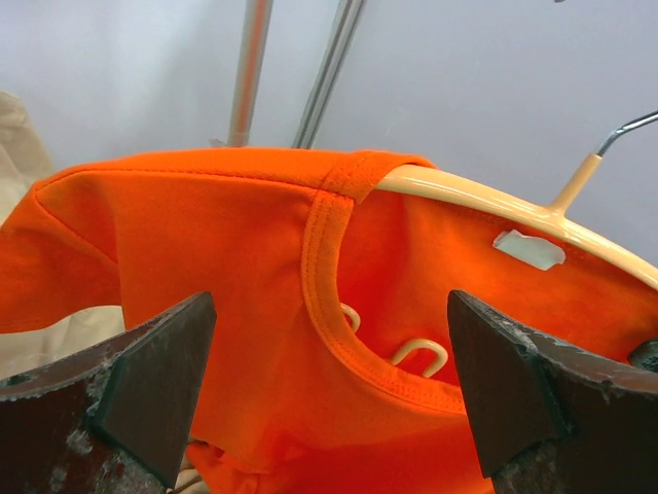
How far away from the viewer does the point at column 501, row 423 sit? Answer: Somewhere near 10.0 centimeters.
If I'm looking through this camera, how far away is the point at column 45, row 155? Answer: Roughly 37.0 centimeters.
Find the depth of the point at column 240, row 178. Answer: It's roughly 13.9 centimeters from the lens.
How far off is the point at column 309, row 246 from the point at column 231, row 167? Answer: Around 3.9 centimeters, point to point.
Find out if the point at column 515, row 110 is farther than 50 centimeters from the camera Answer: Yes
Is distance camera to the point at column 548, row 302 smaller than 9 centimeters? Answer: No
